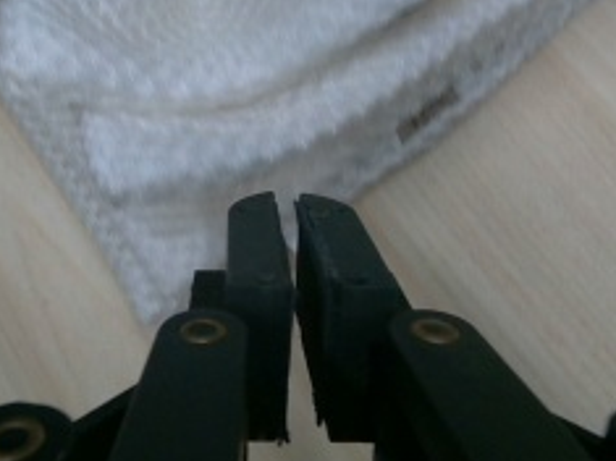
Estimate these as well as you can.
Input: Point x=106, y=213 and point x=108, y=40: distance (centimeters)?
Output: The distance is about 3.5 centimeters.
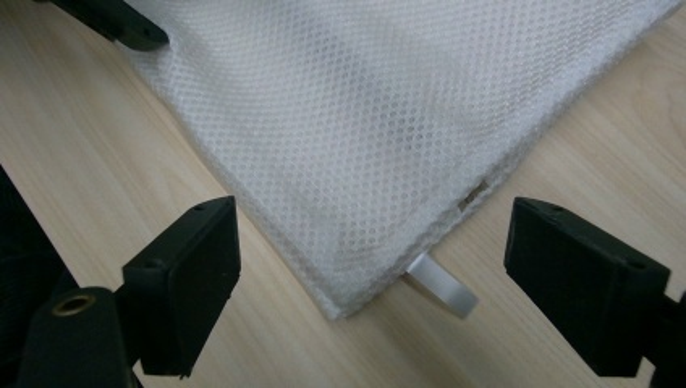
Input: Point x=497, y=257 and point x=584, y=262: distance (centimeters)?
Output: The distance is about 7.9 centimeters.
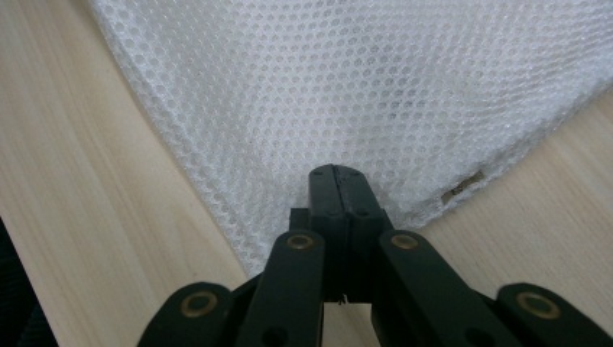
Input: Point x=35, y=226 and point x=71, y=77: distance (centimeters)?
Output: The distance is about 6.4 centimeters.
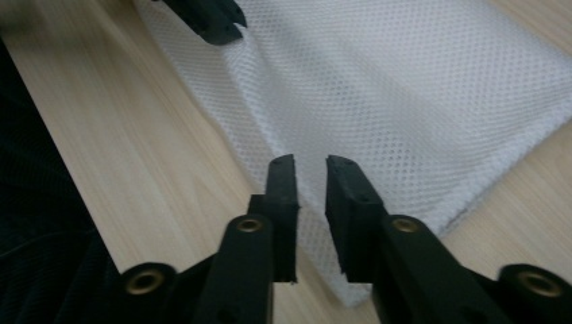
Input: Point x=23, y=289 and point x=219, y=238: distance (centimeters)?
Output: The distance is about 14.1 centimeters.
